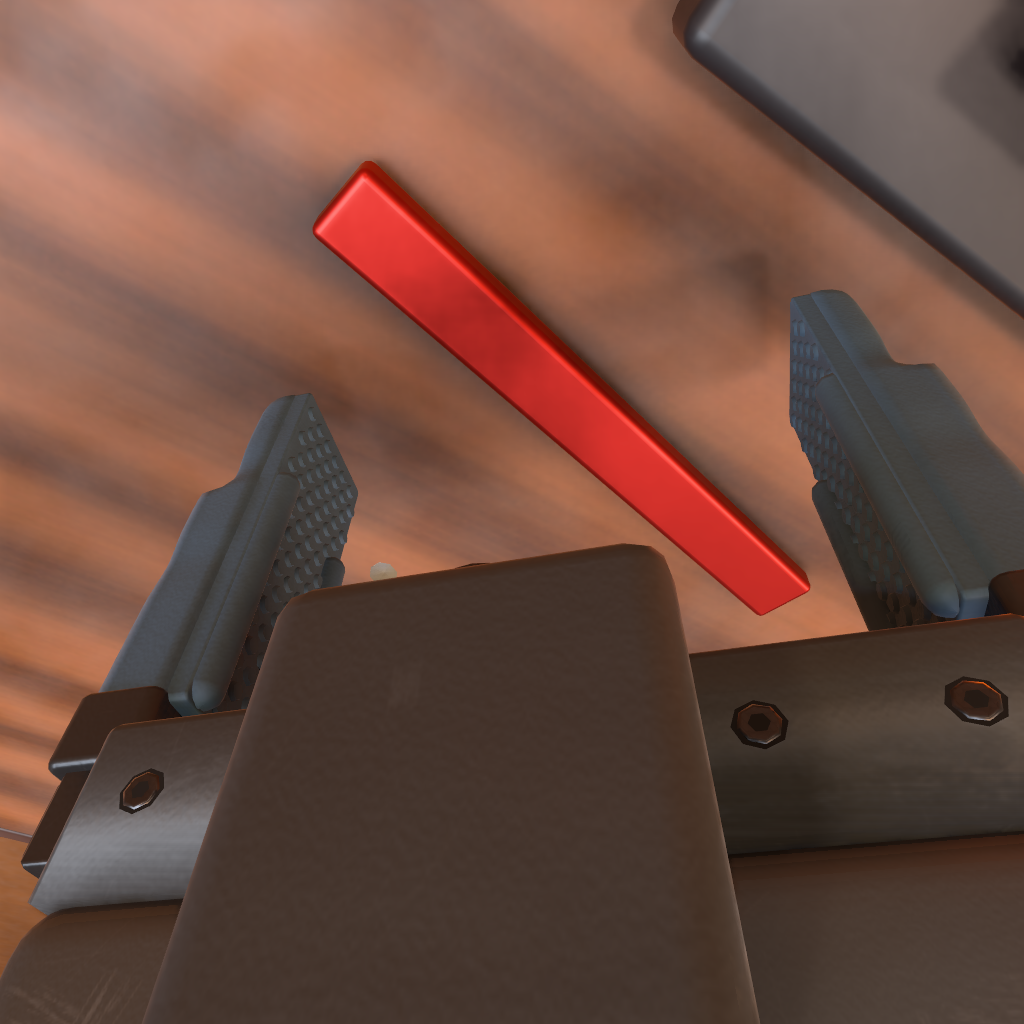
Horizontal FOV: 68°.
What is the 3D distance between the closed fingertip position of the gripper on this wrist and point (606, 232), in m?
0.04

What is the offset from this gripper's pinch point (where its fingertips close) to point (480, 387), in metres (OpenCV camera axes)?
(-0.016, -0.007, 0.023)

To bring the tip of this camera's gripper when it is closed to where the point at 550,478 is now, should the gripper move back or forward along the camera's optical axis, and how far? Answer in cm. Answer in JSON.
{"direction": "forward", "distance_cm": 4.1}

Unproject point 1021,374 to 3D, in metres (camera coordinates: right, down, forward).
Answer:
(0.118, -0.032, 0.174)

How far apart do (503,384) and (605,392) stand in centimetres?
2.3

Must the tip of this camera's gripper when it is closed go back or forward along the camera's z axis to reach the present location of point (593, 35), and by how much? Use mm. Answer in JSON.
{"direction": "back", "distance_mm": 25}

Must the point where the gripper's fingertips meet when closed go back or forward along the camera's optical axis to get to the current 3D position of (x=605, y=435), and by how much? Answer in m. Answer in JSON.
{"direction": "forward", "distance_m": 0.022}

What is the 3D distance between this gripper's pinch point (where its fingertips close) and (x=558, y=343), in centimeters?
1.8

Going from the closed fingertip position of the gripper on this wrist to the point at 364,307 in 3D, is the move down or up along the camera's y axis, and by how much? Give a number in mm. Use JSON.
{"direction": "up", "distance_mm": 23}

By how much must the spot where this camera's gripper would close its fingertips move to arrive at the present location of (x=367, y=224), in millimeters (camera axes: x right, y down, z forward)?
(-36, -33, -10)

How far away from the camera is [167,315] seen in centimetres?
16.9

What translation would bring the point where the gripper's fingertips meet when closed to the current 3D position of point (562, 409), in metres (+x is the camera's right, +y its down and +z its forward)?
(0.003, -0.001, 0.017)

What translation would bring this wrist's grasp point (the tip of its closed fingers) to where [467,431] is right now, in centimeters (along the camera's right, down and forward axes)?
(-1.9, 0.2, 3.1)

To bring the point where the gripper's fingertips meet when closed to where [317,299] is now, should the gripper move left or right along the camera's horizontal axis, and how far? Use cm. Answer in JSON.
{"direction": "left", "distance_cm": 5.1}

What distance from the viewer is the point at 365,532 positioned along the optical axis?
212 mm

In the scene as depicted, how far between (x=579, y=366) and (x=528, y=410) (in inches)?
0.61

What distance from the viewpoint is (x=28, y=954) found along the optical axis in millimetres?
65

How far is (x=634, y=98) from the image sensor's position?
138 millimetres

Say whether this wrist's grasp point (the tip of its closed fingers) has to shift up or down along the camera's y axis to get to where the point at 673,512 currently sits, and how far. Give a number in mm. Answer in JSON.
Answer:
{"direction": "down", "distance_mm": 22}

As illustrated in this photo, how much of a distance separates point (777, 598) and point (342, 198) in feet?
0.51
